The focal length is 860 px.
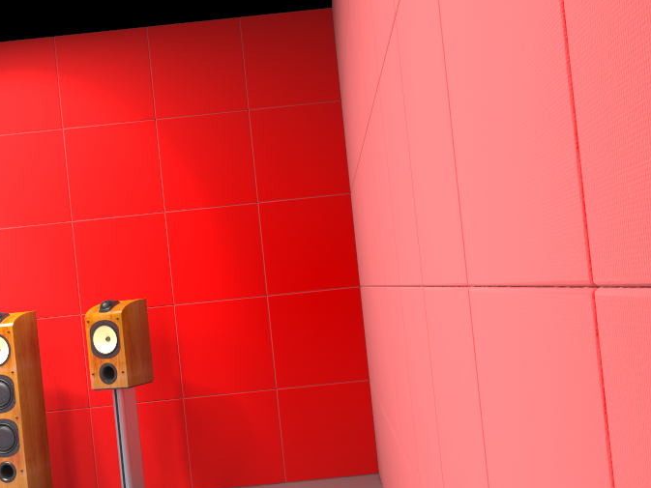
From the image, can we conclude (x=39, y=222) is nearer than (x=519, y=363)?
No

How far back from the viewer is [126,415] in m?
4.04

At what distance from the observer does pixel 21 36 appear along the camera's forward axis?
183 inches

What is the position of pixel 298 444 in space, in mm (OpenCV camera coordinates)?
(-144, 1064, 4522)

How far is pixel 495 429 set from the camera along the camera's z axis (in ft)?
3.18

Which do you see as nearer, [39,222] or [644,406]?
[644,406]

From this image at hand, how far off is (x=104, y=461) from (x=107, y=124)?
1.80 m

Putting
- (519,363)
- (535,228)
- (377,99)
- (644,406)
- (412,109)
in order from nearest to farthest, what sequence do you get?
1. (644,406)
2. (535,228)
3. (519,363)
4. (412,109)
5. (377,99)

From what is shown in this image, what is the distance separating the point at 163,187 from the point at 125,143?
32cm

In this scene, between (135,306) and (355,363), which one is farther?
(355,363)

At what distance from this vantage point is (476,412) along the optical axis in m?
1.09

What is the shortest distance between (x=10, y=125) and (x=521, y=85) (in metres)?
4.35

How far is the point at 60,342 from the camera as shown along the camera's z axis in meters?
4.55

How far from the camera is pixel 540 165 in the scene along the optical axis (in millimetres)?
671

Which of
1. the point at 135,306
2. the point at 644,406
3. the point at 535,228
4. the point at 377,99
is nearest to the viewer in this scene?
the point at 644,406

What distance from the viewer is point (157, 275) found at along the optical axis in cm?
457

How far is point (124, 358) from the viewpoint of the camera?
13.0ft

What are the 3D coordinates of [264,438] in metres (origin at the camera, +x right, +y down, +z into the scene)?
(-0.32, 1.03, 4.52)

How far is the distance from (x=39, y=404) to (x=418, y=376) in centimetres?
288

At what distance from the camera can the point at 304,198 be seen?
459 cm

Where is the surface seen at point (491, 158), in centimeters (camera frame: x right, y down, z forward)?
(16, -8, 85)

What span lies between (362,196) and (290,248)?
4.01 feet

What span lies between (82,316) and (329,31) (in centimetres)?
201
